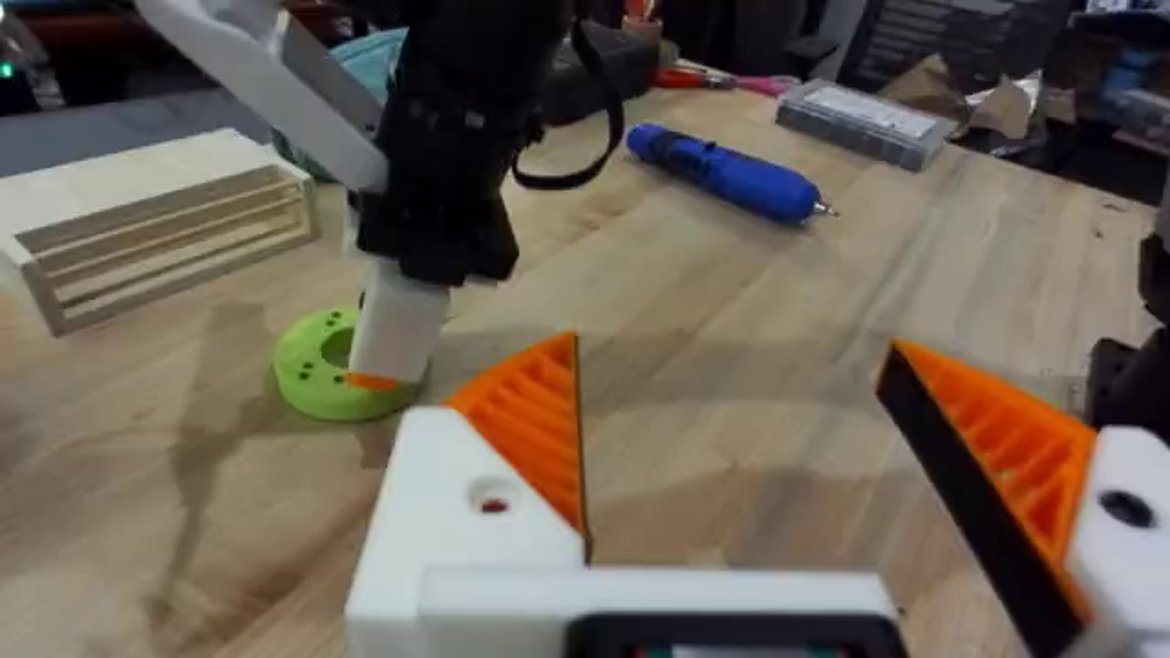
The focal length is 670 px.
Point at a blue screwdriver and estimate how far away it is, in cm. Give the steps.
Pixel: (765, 189)
Edges: (723, 198), (740, 153)
Apparent size = √((740 - 723)² + (198 - 153)²) = 48 px
True size ≈ 4.5 cm
Distance = focal length × true size / apparent size = 670 × 4.5 / 48 = 62.8 cm
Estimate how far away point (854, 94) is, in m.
0.878
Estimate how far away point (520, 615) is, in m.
0.097
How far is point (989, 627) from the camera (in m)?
0.319
